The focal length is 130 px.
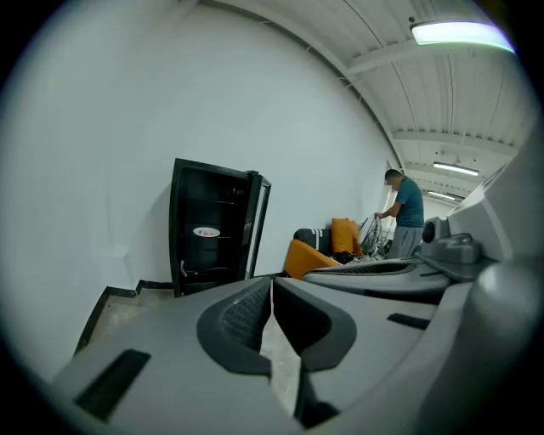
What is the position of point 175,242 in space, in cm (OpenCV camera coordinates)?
(-46.5, 12.3, 52.6)

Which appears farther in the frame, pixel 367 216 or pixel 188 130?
pixel 367 216

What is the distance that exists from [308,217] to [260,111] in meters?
1.102

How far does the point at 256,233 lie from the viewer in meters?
1.051

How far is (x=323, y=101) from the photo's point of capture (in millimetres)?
1088

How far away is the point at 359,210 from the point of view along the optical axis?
1.976 metres

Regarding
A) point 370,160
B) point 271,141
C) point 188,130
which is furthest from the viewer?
point 370,160

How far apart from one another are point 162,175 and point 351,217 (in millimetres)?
2351

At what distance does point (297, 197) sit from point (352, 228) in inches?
40.40

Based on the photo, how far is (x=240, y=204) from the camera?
26.87 inches

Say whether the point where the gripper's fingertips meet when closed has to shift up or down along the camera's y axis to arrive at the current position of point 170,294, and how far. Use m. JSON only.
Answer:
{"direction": "down", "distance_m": 0.620}

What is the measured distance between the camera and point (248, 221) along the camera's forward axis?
0.655 metres

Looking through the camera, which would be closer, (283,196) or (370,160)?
(283,196)

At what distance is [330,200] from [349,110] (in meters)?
1.361

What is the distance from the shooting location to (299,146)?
3.579 feet

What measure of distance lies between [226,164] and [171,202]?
492 millimetres

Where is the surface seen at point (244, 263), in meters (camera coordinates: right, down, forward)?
(-0.161, 0.270, 0.704)

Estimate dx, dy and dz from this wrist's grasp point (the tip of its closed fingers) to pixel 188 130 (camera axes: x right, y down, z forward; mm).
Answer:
(-553, -616, 540)

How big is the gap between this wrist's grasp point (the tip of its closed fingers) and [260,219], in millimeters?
923

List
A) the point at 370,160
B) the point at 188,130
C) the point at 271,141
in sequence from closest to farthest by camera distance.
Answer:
the point at 188,130 < the point at 271,141 < the point at 370,160

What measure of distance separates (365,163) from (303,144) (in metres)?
1.403

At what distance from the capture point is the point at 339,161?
142.7 centimetres

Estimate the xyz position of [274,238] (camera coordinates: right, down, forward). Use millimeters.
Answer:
(16, 206, 1220)

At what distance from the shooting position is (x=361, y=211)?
6.685 feet

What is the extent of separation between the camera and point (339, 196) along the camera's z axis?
5.187ft

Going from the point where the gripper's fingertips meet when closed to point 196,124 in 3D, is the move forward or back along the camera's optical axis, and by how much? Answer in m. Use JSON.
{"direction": "forward", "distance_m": 0.553}

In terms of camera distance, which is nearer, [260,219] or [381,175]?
[260,219]
